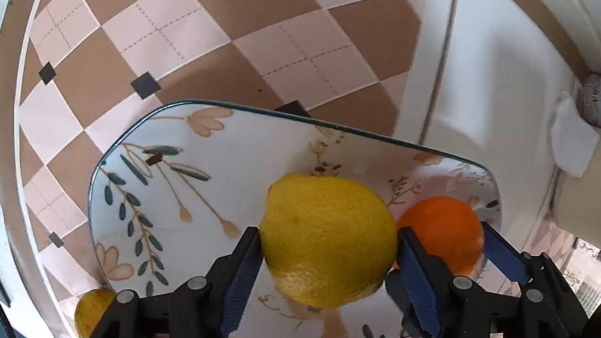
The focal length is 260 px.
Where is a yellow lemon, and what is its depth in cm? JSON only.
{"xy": [326, 235], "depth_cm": 9.2}
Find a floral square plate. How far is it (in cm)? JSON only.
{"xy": [164, 180], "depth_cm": 11.6}
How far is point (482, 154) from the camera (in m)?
0.184
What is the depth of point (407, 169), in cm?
14.5
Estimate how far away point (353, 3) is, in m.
0.127
